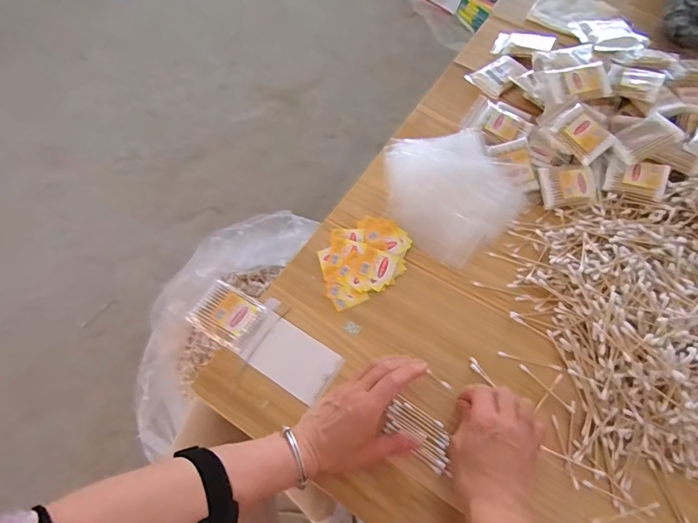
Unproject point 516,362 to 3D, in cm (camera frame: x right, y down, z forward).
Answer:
(18.9, 11.3, 45.7)

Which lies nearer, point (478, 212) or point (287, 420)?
point (287, 420)

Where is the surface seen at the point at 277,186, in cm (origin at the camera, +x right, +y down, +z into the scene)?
(-20.5, -21.7, 121.6)

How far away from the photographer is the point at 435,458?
1.376 feet

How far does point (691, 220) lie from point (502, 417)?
1.198ft

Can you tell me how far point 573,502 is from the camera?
389 millimetres

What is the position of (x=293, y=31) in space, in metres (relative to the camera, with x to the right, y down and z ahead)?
(-0.199, -0.837, 1.514)

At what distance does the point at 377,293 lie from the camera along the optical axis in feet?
1.63

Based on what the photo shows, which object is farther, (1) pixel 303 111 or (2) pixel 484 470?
(1) pixel 303 111

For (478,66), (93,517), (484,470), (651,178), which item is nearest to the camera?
(93,517)

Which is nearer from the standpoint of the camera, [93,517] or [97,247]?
[93,517]

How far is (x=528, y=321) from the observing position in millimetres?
477

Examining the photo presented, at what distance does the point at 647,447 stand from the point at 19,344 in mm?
1314

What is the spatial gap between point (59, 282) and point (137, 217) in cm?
24.8

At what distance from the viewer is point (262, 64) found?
1.48m

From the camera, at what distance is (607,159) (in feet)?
1.77

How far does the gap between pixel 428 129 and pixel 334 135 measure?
62.5cm

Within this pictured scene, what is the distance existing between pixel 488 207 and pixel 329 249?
0.21 meters

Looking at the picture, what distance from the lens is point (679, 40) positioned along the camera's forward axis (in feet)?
2.14

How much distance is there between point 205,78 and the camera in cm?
141.8

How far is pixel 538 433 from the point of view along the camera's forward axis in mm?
387

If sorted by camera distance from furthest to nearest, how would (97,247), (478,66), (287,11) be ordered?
(287,11)
(97,247)
(478,66)

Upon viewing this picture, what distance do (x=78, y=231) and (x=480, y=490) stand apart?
1132mm
